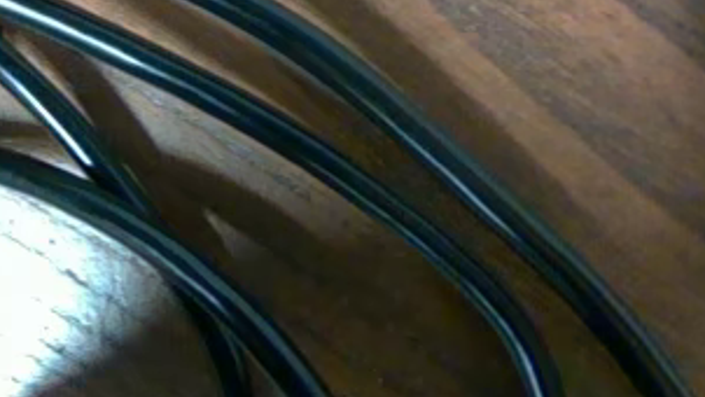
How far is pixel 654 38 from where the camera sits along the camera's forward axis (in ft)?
0.32

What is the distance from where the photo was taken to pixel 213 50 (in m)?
0.09

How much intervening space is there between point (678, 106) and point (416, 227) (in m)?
0.03

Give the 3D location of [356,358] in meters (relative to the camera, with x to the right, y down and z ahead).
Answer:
(0.000, 0.020, 0.097)

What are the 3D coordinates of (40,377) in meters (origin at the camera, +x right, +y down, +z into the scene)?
(-0.042, 0.024, 0.095)

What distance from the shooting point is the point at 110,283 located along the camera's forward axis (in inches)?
3.74

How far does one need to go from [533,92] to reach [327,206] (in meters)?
0.03

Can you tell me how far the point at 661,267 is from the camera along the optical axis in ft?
0.32

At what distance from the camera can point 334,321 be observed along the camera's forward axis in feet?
0.32

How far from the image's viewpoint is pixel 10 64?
8.8 cm

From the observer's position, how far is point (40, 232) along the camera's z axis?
94 mm

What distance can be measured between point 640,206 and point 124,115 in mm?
63

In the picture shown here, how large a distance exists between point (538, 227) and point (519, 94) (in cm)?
1.6

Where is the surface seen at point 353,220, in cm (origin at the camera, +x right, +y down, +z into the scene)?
(0.0, 0.3, 9.6)

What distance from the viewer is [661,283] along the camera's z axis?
0.10 m

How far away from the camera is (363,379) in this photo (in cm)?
9.7
